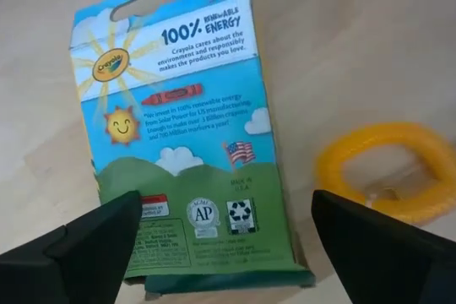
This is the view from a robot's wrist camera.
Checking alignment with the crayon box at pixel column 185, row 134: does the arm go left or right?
left
